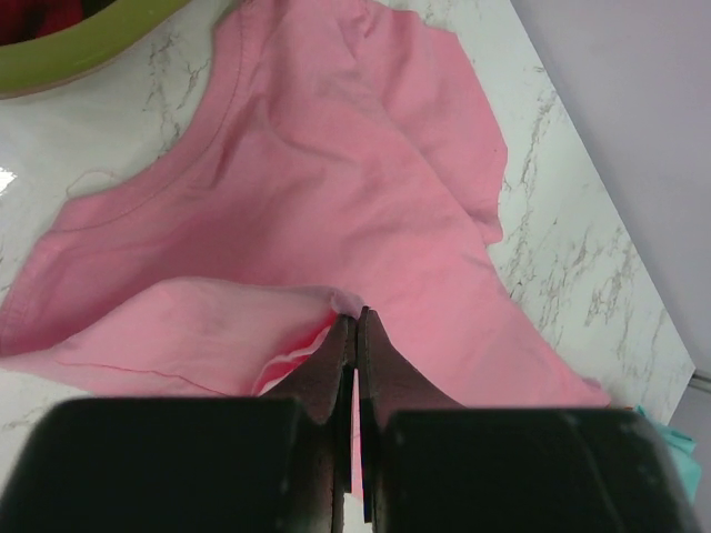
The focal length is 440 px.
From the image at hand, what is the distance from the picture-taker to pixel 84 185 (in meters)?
0.249

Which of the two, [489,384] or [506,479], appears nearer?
[506,479]

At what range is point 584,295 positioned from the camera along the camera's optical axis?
0.538 meters

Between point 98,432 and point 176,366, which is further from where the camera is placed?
point 176,366

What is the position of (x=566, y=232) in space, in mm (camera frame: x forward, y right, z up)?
(497, 234, 41)

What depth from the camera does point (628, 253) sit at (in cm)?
57.7

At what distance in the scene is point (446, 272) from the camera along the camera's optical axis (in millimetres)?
396

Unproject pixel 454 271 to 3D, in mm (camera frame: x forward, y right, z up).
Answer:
(396, 85, -3)

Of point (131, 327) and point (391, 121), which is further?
point (391, 121)

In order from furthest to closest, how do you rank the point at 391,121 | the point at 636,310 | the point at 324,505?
1. the point at 636,310
2. the point at 391,121
3. the point at 324,505

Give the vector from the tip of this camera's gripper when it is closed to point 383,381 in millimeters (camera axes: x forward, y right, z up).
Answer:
(-62, 6, -4)

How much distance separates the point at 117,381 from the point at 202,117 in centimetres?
16.5

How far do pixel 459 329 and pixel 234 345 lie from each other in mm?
253

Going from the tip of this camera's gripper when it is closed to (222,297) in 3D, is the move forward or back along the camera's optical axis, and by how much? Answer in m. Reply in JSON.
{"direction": "forward", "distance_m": 0.074}

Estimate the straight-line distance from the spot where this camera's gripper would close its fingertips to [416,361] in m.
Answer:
0.270

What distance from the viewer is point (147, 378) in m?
0.239

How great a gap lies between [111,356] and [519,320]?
38.8 cm

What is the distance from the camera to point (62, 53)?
10.4 centimetres

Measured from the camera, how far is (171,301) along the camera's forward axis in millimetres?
230

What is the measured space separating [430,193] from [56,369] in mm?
281

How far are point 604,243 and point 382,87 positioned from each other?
0.370 meters

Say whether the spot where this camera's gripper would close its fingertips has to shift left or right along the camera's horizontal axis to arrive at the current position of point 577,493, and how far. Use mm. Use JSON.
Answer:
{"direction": "right", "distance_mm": 17}

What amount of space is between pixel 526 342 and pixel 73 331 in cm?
42.5

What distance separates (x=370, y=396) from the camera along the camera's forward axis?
7.9 cm

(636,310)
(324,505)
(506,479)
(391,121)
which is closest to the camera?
(506,479)

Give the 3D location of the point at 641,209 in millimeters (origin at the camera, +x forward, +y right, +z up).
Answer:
(531, 344, 73)

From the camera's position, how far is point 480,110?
39.5 centimetres
